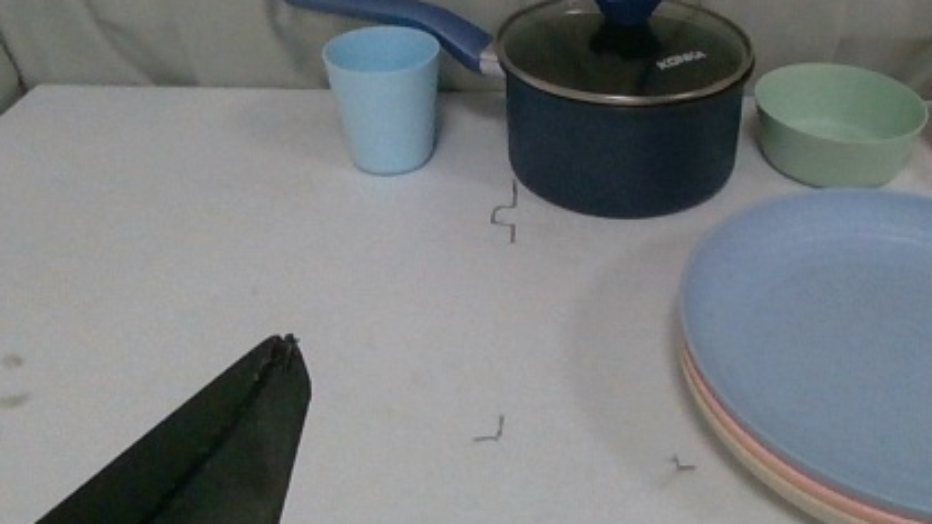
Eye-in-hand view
Input: Where does the blue plate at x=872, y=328 sit, left or right, with respect to the gripper?
Output: Right.
Input: Checking: how far is the blue plate from my camera right now? Roughly is fine. Don't use digits.
Output: Forty-seven centimetres.
